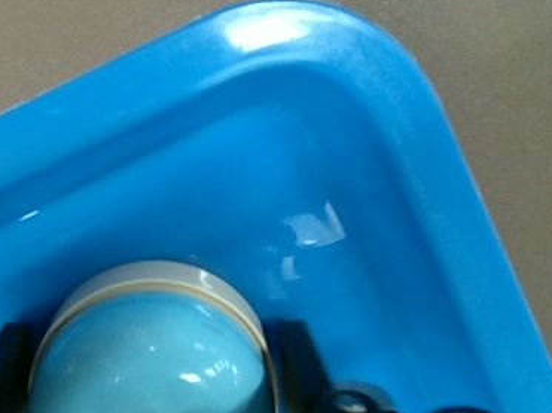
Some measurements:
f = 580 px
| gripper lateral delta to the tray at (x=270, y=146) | Right by 3 cm. |
